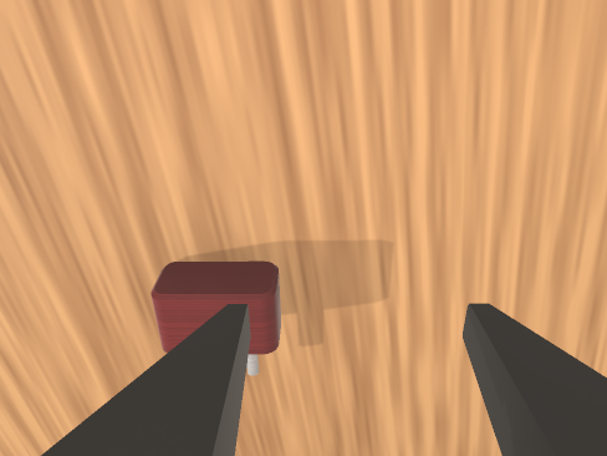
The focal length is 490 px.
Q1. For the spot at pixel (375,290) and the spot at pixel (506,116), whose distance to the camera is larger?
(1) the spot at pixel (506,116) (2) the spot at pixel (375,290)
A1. 2

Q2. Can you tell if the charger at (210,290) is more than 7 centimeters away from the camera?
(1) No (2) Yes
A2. 2

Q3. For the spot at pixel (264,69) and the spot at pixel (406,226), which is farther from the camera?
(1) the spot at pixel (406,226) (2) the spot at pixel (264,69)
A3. 1

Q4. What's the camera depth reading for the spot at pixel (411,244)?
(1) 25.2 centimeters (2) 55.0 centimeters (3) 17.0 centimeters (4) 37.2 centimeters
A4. 3

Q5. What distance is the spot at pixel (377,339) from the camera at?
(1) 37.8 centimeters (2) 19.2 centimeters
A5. 2

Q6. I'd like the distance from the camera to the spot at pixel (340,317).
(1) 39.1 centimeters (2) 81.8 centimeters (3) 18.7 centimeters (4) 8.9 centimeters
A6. 3

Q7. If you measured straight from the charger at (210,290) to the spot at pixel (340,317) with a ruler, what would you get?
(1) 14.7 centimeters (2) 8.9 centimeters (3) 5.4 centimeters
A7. 3

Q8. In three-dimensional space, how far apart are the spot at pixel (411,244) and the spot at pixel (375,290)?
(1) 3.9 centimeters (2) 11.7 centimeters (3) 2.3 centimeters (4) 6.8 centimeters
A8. 3

